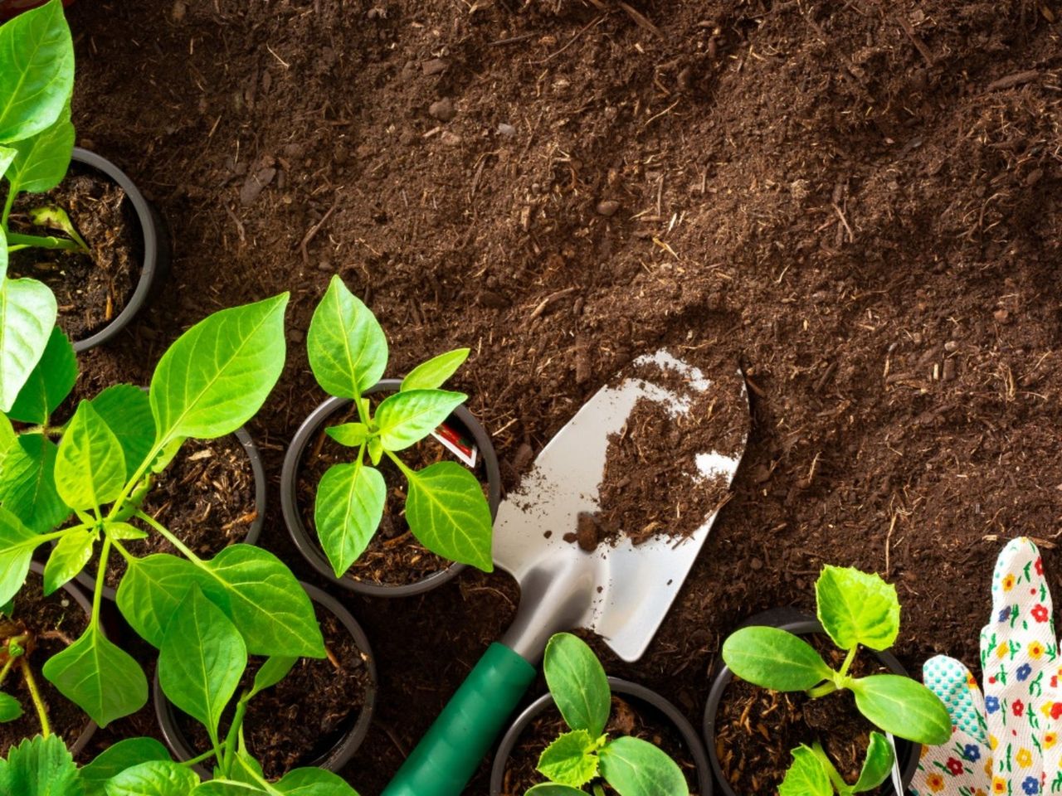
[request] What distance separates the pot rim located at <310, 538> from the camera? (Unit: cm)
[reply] The pot rim located at <310, 538> sits about 55.5 centimeters away.
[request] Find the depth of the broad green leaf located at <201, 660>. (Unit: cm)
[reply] Close to 44.7 centimeters.
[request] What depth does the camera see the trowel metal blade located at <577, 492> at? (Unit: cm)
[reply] 58.2 centimeters.
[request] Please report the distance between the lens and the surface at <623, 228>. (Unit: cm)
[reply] Around 59.7 centimeters.
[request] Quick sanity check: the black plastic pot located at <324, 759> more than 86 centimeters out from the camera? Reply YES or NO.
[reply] NO
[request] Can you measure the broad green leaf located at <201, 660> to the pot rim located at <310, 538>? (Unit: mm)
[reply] That's roughly 114 millimeters.
